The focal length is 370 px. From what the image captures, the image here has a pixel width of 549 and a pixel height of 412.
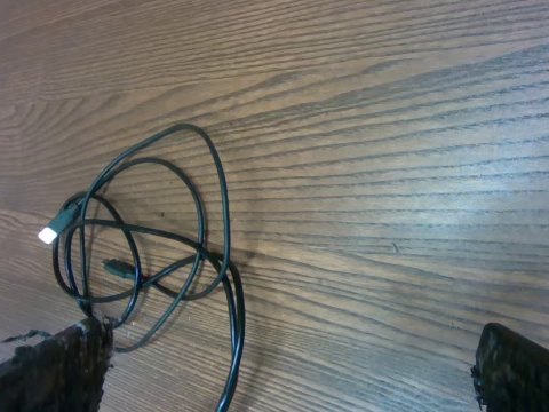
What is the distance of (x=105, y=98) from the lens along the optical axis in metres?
0.37

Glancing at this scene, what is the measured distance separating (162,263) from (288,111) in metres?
0.16

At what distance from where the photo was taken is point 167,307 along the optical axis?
12.18 inches

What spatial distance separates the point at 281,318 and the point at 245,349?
39 mm

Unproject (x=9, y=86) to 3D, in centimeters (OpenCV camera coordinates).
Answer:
(-31.9, -14.5, 46.7)

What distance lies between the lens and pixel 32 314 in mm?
410

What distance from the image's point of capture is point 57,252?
381 mm

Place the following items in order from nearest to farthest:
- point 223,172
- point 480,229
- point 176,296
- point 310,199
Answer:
point 480,229 < point 310,199 < point 223,172 < point 176,296

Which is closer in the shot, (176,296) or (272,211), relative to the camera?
(272,211)

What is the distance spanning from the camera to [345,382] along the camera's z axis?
22.7 cm

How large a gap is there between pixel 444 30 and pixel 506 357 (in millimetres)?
193

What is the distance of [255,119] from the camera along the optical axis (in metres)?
0.27

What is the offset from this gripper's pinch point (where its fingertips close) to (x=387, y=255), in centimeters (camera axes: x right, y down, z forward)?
(6.1, -0.5, 12.3)

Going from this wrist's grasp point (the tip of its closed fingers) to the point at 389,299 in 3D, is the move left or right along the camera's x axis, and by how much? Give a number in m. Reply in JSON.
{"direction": "right", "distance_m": 0.062}

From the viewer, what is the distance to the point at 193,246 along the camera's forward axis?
0.947 feet

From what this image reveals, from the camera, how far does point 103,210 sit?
359mm

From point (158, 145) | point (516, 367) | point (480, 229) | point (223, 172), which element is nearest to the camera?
point (516, 367)

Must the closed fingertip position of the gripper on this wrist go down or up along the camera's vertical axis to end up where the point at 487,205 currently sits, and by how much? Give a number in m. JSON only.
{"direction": "up", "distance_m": 0.035}

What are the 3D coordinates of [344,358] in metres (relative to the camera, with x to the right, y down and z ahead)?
(0.044, 0.095, 0.228)

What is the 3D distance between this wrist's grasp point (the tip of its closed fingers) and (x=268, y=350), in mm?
176

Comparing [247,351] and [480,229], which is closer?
[480,229]

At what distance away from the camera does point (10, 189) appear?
17.71 inches

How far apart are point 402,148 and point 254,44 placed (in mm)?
140

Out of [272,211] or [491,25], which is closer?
[491,25]

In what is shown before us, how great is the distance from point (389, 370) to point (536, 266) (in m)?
0.10

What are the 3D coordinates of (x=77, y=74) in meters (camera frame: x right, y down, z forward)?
(-0.203, -0.136, 0.395)

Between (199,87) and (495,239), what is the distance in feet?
0.79
